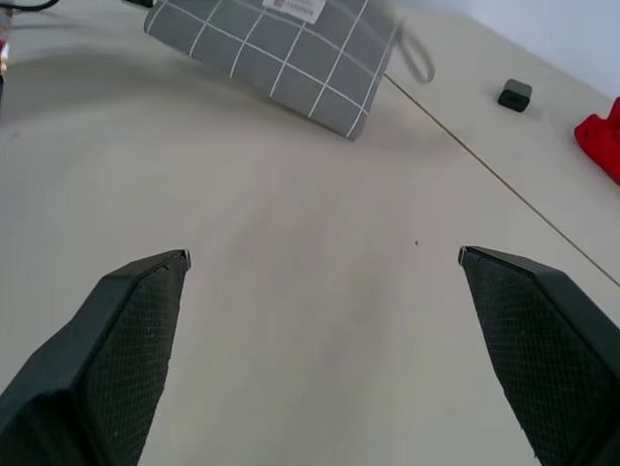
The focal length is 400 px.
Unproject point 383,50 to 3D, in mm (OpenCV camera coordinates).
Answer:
(67, -166, 357)

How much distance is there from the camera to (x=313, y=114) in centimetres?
34.7

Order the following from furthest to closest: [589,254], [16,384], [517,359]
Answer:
1. [589,254]
2. [517,359]
3. [16,384]

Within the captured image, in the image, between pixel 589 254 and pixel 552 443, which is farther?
pixel 589 254

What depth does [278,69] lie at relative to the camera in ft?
1.092

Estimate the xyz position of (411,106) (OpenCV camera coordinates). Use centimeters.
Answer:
(11.4, -14.3, 44.4)

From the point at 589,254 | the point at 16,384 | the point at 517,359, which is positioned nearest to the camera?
the point at 16,384

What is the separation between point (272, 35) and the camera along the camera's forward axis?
0.330m

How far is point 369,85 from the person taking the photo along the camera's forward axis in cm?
35.0

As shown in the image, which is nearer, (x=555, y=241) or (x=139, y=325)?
(x=139, y=325)

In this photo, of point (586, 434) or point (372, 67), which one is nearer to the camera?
point (586, 434)

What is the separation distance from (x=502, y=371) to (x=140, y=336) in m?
0.073

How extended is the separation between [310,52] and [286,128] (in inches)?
2.72

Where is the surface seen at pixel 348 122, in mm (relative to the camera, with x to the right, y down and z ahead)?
(34, -98, 350)

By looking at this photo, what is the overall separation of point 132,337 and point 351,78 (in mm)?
322

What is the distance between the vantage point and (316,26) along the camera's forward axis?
33.4 cm

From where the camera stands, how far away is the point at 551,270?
0.075 m

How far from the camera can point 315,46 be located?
334mm

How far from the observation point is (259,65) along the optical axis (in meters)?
0.331

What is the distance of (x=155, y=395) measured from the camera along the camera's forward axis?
0.262ft

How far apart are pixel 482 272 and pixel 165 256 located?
7.5cm

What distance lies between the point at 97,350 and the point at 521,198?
37.2 cm
